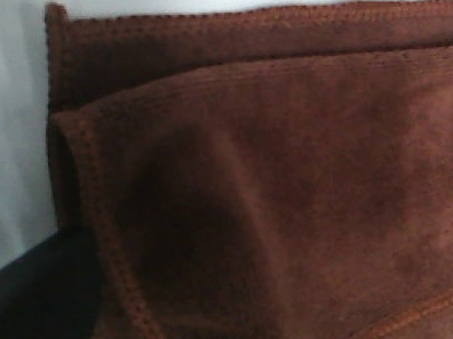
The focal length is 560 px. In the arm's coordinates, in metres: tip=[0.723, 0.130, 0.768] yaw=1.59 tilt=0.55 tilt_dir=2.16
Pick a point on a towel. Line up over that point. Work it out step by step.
Towel: pixel (368, 204)
Spot straight below the gripper: (246, 237)
Error right in the picture ≈ 0.042 m
Error up in the picture ≈ 0.003 m
Picture right, in the arm's axes = (cos(yaw), sin(yaw)) = (cos(1.59), sin(1.59)) = (-0.019, 1.000)
Picture up, in the arm's axes = (-sin(yaw), cos(yaw)) = (-1.000, -0.019)
Move = error right × picture right + error up × picture up = 0.042 × (-0.019, 1.000) + 0.003 × (-1.000, -0.019) = (-0.004, 0.042) m
Target = tip + move = (0.723, 0.130) + (-0.004, 0.042) = (0.719, 0.172) m
Distance to move = √((-0.004)² + 0.042²) = 0.042 m
Lined up to begin with (within 0.02 m)? 0.042 ≥ 0.02, so no
